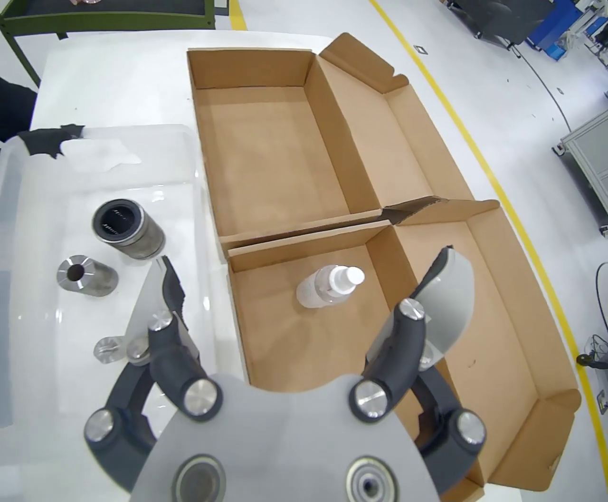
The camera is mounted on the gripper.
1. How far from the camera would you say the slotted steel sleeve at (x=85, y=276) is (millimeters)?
222 millimeters
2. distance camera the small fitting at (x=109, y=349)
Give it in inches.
8.2 inches
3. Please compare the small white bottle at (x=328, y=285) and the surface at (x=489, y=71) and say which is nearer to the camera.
The small white bottle at (x=328, y=285)
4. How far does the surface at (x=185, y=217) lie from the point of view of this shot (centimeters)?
31.4 centimeters
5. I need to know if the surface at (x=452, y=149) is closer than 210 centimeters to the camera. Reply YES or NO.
YES
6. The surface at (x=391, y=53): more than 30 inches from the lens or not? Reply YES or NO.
YES
